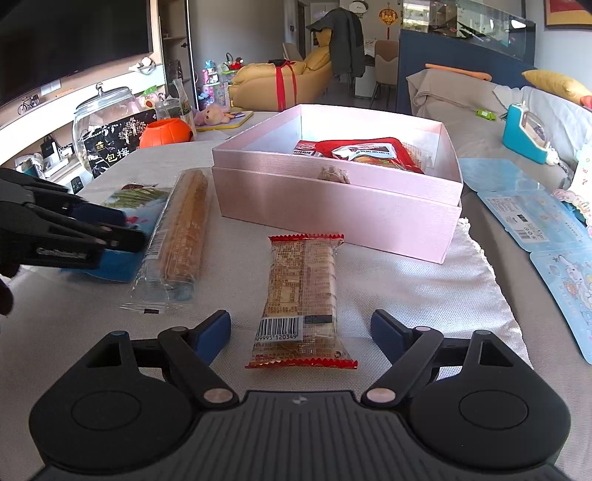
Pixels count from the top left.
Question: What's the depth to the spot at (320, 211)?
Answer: I'd say 8.2 inches.

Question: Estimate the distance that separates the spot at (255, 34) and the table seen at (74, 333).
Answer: Looks like 181.5 inches.

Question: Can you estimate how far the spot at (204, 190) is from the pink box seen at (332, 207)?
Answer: Looks like 5.4 inches.

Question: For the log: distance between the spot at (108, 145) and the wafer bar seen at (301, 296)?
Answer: Approximately 31.6 inches.

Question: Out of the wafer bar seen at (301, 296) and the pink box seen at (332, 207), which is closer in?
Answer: The closer one is the wafer bar.

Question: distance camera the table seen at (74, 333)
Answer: I'd estimate 5.9 inches.

